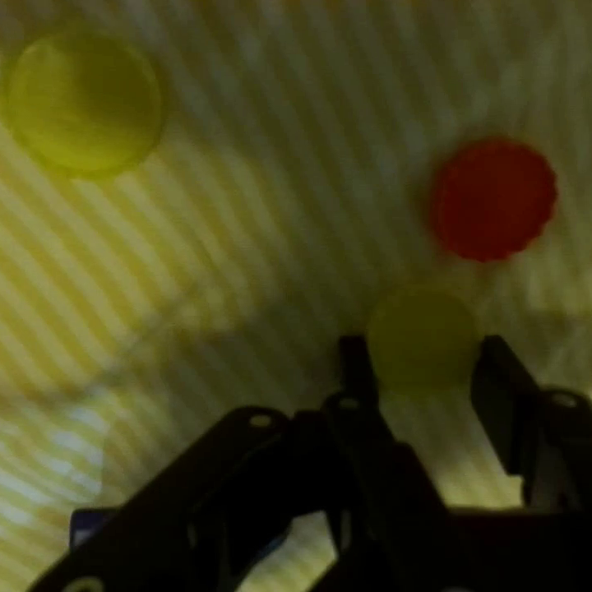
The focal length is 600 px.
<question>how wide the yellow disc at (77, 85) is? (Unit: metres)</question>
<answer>About 0.033 metres</answer>
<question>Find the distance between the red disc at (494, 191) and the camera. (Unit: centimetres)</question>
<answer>About 14.6 centimetres</answer>
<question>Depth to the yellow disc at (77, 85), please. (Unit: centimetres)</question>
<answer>About 12.7 centimetres</answer>
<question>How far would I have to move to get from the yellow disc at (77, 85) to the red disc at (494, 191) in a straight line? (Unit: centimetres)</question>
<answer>About 9.7 centimetres</answer>
